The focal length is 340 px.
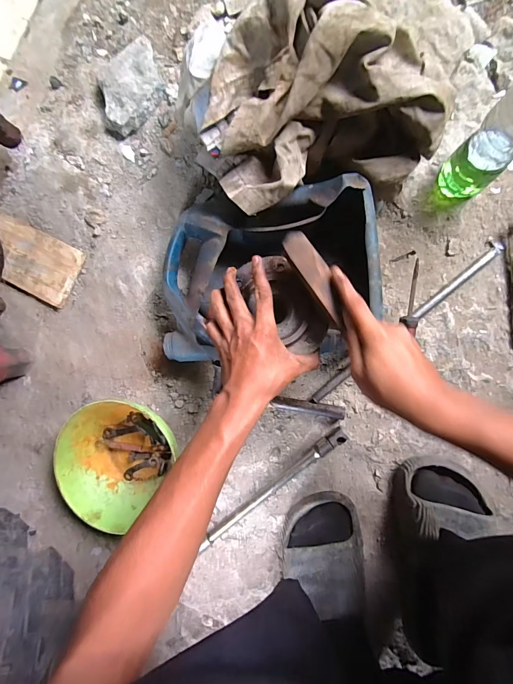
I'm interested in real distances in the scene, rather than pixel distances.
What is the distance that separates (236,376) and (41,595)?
0.410m

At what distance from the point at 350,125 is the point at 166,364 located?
1.402 feet

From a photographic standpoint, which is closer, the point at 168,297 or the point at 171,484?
the point at 171,484

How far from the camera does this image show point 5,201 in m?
0.566

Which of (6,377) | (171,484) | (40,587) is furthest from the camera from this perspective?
(6,377)

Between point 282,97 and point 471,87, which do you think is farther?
point 471,87

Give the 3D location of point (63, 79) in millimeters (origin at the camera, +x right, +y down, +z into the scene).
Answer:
(-317, -432, 558)

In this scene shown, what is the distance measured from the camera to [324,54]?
0.357m

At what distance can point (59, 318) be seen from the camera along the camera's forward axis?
56.7cm

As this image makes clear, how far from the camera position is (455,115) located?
0.506m

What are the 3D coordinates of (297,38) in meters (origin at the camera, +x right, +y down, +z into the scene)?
(0.046, -0.345, 0.387)

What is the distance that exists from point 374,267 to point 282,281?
121 mm

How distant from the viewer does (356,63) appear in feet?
1.214

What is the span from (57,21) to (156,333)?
21.23 inches

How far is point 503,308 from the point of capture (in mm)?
492

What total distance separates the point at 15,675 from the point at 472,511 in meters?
0.577

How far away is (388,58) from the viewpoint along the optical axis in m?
0.379

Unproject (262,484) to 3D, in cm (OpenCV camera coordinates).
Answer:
(0.9, 22.0, 52.3)

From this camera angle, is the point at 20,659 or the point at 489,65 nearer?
the point at 20,659

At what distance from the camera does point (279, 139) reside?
0.406m

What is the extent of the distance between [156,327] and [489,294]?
51.3 cm

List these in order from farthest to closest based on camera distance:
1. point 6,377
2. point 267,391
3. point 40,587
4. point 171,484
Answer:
point 6,377 > point 40,587 > point 267,391 > point 171,484

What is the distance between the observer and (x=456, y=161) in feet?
1.474
